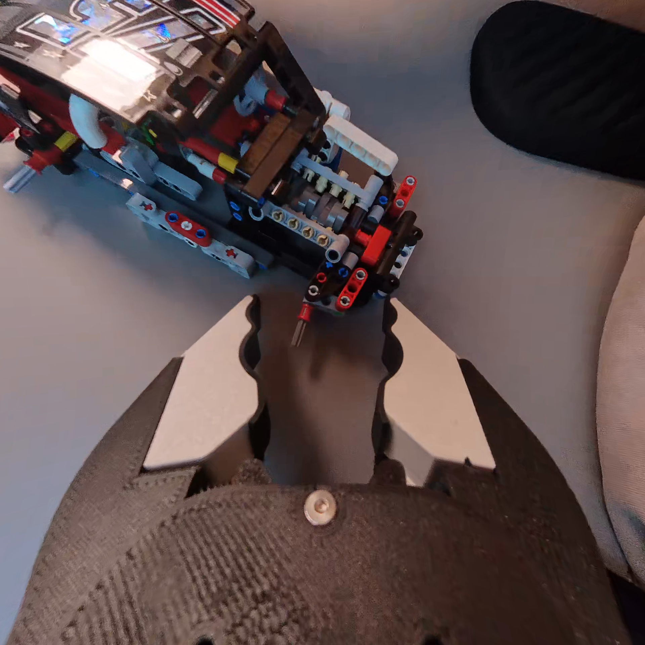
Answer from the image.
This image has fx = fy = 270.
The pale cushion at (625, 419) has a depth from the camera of 16 cm.
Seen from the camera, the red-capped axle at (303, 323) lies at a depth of 14 cm.
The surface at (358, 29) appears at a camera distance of 20 cm.
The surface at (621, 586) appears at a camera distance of 14 cm.
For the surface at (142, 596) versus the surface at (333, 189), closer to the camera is the surface at (142, 596).
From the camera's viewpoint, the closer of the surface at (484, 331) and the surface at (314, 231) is the surface at (314, 231).
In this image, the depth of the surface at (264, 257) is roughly 15 cm.
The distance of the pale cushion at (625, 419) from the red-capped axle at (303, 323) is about 20 cm.
